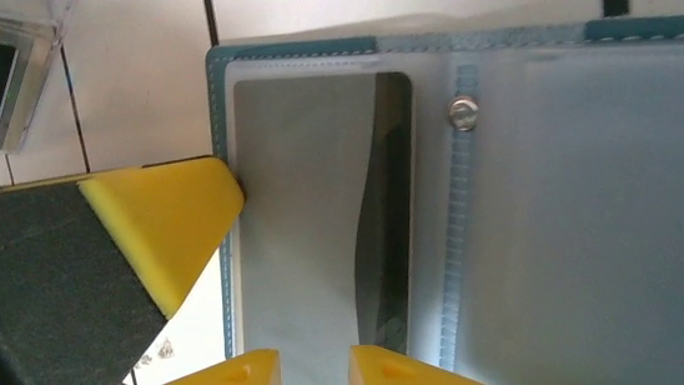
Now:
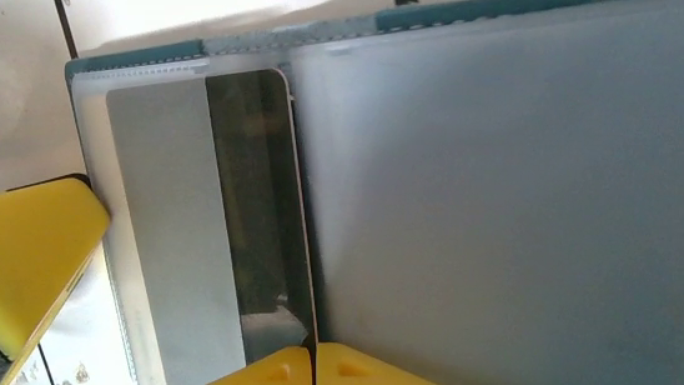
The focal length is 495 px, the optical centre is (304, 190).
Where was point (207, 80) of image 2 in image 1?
[377, 76]
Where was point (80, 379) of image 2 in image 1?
[163, 354]
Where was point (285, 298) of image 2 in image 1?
moved
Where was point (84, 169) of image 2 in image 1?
[212, 150]
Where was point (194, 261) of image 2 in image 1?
[325, 248]
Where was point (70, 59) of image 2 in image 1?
[211, 45]
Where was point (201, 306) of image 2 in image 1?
[326, 292]
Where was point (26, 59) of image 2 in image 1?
[157, 42]
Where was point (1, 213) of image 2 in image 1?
[159, 185]
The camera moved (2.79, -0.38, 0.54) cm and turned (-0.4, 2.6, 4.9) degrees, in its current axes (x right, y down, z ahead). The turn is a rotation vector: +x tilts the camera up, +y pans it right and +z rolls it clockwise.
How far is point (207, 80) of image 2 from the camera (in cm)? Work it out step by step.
Match in image 1: (377, 76)
Lens distortion: small
With the camera's turn undone = (377, 76) rotated by (0.4, -2.6, -4.9) degrees = (344, 68)
Shift in x = 344 - 207 = 137 px
Pixels from centre = 344 - 304 = 40 px
Depth = (focal length * move right - pixels from centre * move ahead) / shift = (495 * 2.79 - 40 * 0.54) / 137 = (1381.05 - 21.6) / 137 = 1359.45 / 137 = 9.9 cm
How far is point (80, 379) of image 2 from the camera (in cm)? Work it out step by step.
Match in image 1: (163, 354)
Lens distortion: small
With the camera's turn undone = (163, 354) rotated by (0.4, -2.6, -4.9) degrees = (153, 365)
Shift in x = 153 - 80 = 73 px
Pixels from centre = 153 - 304 = -151 px
Depth = (focal length * move right - pixels from centre * move ahead) / shift = (495 * 2.79 - (-151) * 0.54) / 73 = (1381.05 - (-81.54)) / 73 = 1462.59 / 73 = 20.0 cm
